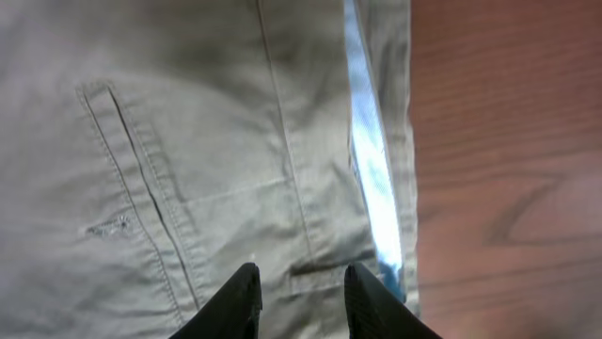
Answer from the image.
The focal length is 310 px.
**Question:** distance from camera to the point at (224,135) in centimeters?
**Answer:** 17.2 centimetres

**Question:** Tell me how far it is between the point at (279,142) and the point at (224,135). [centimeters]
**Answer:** 3.2 centimetres

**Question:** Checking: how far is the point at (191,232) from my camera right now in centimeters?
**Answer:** 19.0 centimetres

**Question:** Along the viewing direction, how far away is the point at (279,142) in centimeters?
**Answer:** 17.7 centimetres

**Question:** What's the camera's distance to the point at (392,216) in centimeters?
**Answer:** 20.0 centimetres

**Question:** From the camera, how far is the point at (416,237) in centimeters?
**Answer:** 20.8 centimetres

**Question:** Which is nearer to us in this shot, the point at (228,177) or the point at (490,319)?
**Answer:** the point at (228,177)

